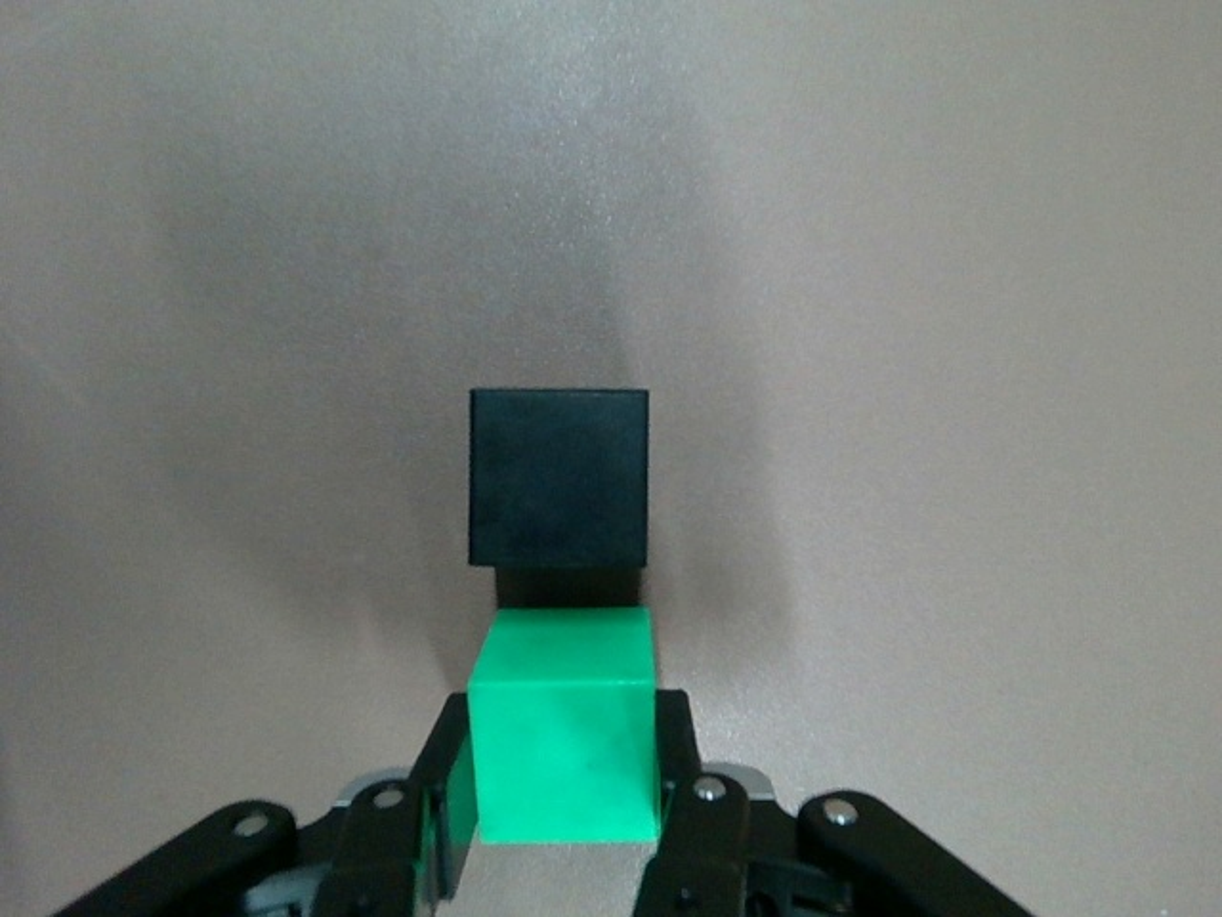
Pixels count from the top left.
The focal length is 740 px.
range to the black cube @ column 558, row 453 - 14cm
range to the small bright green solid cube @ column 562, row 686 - 13cm
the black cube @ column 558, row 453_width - 3cm
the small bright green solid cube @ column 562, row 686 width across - 3cm
